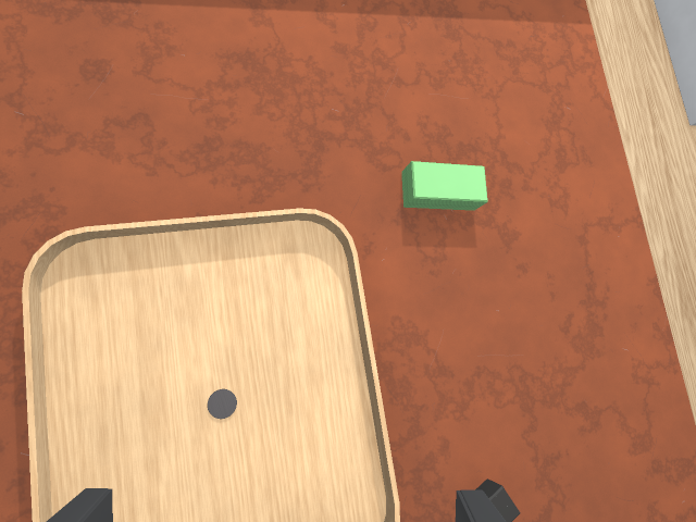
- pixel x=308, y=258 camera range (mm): 396
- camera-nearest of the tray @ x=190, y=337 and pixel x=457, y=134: tray @ x=190, y=337
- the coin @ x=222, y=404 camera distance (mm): 355
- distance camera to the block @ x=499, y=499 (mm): 369
